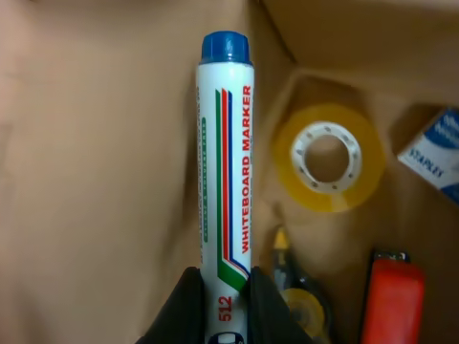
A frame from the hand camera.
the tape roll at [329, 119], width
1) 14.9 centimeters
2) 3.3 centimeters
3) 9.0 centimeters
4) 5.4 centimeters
4
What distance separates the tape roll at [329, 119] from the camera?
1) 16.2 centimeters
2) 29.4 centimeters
1
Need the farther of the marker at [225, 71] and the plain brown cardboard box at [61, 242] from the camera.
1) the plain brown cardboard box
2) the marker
1
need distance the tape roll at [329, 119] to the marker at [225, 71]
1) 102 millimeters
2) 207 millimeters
1
